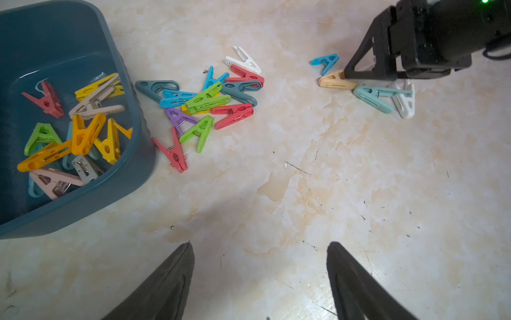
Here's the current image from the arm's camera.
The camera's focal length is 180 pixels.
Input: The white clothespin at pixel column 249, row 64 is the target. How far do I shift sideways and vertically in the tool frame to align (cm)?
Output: Aligning the claw with the white clothespin at pixel column 249, row 64 in the tool frame takes 1.1 cm to the left and 8.0 cm up.
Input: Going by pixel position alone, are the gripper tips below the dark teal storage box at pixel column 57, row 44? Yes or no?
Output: Yes.
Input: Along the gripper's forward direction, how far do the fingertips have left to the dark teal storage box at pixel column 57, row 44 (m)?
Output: About 0.213 m, forward only.
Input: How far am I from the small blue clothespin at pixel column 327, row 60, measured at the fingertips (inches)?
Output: About 11.6 in.
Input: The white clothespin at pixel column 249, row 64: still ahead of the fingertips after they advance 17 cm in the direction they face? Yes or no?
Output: Yes.
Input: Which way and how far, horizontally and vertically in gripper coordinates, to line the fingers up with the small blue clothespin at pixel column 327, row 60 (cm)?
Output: It's 11.4 cm to the right and 8.5 cm up.
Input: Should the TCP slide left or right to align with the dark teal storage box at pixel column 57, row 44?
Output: Left, I think.
